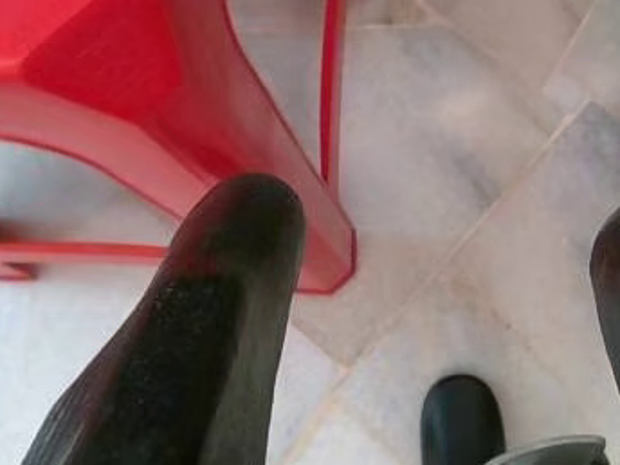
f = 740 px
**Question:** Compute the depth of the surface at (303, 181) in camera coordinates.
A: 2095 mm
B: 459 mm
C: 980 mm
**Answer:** B: 459 mm

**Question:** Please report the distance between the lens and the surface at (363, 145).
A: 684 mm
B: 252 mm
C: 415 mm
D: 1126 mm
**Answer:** A: 684 mm

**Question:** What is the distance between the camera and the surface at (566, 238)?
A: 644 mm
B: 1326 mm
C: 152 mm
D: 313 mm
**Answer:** A: 644 mm

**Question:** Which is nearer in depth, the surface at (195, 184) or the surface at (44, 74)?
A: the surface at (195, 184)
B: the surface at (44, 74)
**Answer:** B: the surface at (44, 74)

